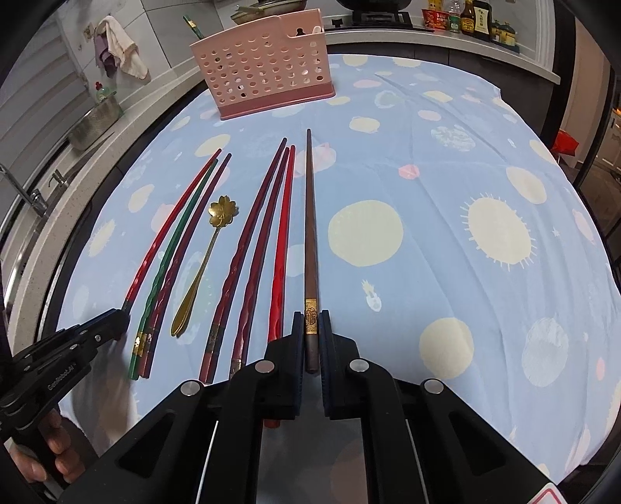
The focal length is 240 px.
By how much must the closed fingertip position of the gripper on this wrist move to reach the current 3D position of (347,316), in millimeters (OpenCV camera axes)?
(19, -5, 4)

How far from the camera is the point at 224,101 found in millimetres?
295

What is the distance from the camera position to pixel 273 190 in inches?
7.74

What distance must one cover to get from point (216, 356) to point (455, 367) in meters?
0.139

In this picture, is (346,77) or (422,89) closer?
(422,89)

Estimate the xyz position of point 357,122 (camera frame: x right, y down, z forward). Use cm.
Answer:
(5.1, -15.5, 23.4)

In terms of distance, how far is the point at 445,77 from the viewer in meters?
0.303

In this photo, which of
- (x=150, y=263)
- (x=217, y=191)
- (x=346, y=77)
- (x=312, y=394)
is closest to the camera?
(x=312, y=394)

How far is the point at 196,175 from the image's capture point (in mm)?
240

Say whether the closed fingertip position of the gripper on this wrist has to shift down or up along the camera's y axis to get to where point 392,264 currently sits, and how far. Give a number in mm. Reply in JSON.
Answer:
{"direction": "up", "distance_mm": 34}

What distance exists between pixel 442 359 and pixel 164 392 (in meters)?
0.175

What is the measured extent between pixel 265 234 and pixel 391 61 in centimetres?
47.7

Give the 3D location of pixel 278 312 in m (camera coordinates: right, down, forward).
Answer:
(-0.020, 0.031, 0.140)

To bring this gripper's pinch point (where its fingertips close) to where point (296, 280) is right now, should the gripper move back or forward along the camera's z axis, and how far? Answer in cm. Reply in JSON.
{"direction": "forward", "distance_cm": 2.1}

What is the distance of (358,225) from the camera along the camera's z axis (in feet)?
0.535

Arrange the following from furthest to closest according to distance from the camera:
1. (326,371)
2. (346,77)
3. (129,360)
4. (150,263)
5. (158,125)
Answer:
(158,125) → (346,77) → (150,263) → (129,360) → (326,371)

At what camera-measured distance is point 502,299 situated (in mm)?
115

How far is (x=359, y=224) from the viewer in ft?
0.534

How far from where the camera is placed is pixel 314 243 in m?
0.160

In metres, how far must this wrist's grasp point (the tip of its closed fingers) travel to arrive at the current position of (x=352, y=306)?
0.025

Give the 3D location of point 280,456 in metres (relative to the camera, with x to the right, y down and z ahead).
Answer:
(-0.017, 0.105, 0.097)

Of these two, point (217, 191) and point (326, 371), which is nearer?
point (326, 371)

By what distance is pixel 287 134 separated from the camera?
24.5 cm

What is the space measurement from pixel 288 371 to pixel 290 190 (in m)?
0.151

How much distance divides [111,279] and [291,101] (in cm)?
32.9

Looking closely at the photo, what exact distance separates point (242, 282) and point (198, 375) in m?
0.069
